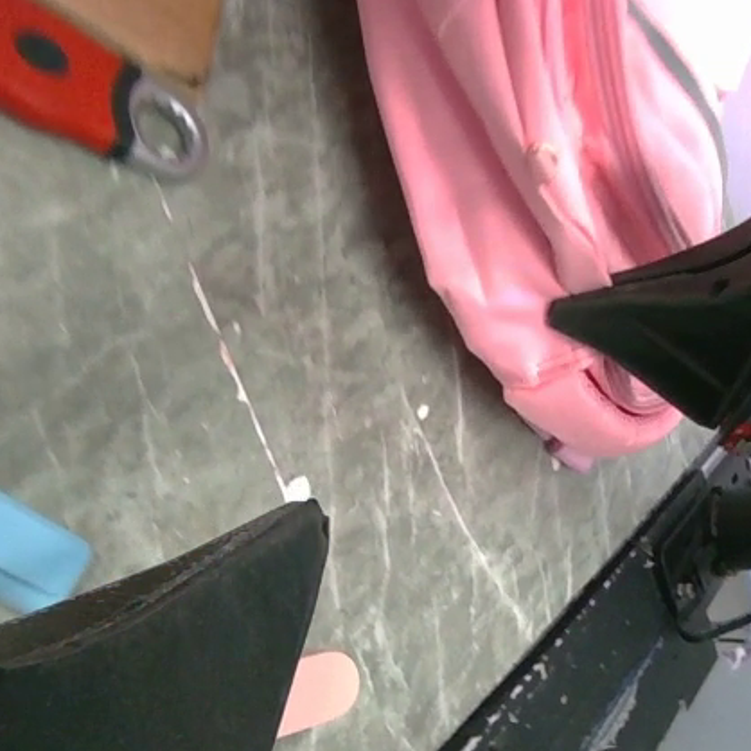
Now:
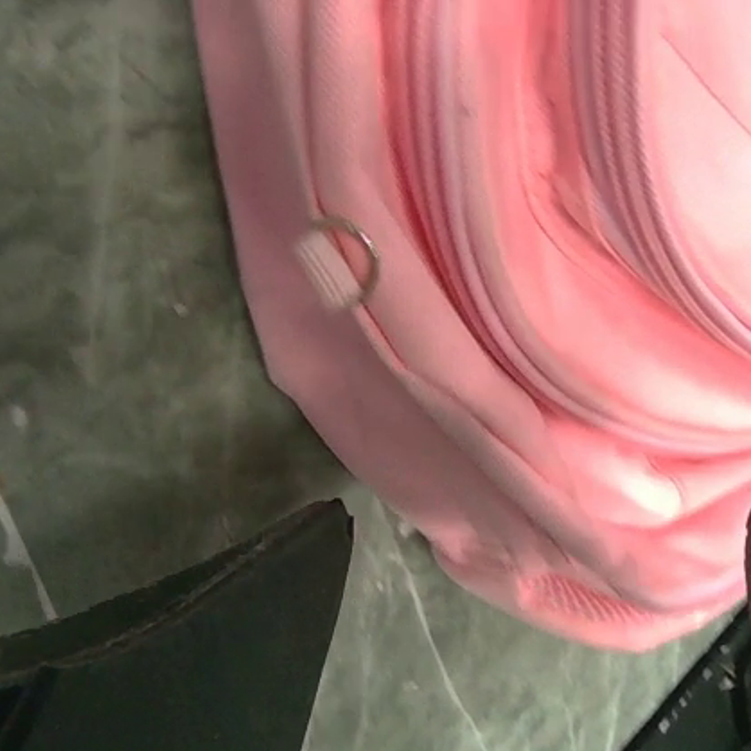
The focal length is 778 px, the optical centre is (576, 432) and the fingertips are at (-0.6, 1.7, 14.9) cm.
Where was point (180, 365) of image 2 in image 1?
[300, 308]
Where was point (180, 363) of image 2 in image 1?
[300, 307]
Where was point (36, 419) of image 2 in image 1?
[243, 329]
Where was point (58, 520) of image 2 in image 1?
[257, 382]
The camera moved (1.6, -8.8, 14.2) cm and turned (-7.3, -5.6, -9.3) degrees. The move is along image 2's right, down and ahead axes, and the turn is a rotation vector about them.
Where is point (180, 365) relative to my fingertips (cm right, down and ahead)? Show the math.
Match in image 1: (300, 308)
Lens distortion: small
With the camera's turn undone = (300, 308) rotated by (7.3, 5.6, 9.3) degrees = (407, 171)
Parallax in x = 407 - 180 = 227 px
Pixels from centre = 407 - 576 = -169 px
Depth = (focal length × move right - pixels from centre × move ahead) / parallax = (778 × 1.6 - (-169) × 14.2) / 227 = (1244.8 - (-2399.8)) / 227 = 3644.6 / 227 = 16.1 cm
Right of the camera = (x - centre x) × depth / focal length = (180 - 576) × 16.1 / 778 = -8.2 cm
Down from the camera = (y - centre y) × depth / focal length = (365 - 432) × 16.1 / 778 = -1.4 cm
Offset = (right, down, depth) - fingertips = (-8.2, -1.4, 16.1) - (-0.6, 1.7, 14.9) = (-7.6, -3.1, 1.2) cm
Between the fingers? no
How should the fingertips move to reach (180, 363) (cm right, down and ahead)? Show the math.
Match in image 1: (300, 307)
Lens distortion: small
With the camera's turn undone = (300, 307) rotated by (7.3, 5.6, 9.3) degrees = (407, 170)
Parallax in x = 407 - 180 = 227 px
Pixels from centre = 407 - 576 = -169 px
Depth = (focal length × move right - pixels from centre × move ahead) / parallax = (778 × 1.6 - (-169) × 14.2) / 227 = (1244.8 - (-2399.8)) / 227 = 3644.6 / 227 = 16.1 cm
Right of the camera = (x - centre x) × depth / focal length = (180 - 576) × 16.1 / 778 = -8.2 cm
Down from the camera = (y - centre y) × depth / focal length = (363 - 432) × 16.1 / 778 = -1.4 cm
Offset = (right, down, depth) - fingertips = (-8.2, -1.4, 16.1) - (-0.6, 1.7, 14.9) = (-7.6, -3.1, 1.2) cm
Between the fingers? no
